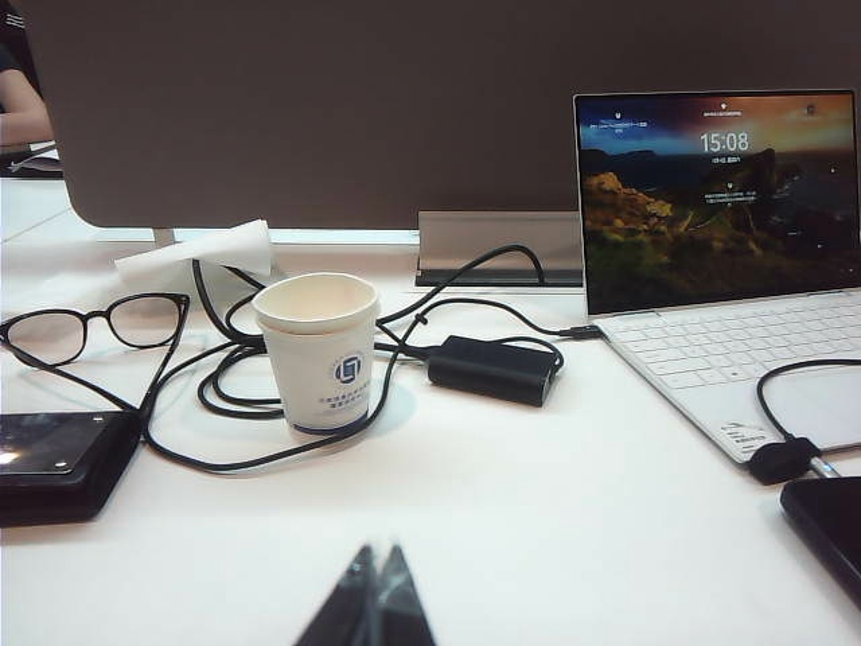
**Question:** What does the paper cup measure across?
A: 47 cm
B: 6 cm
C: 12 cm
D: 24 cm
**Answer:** B: 6 cm

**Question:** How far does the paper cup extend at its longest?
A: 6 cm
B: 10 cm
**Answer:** B: 10 cm

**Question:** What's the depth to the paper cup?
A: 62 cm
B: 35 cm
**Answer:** B: 35 cm

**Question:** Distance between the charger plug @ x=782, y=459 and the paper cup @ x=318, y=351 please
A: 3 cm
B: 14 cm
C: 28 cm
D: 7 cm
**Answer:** C: 28 cm

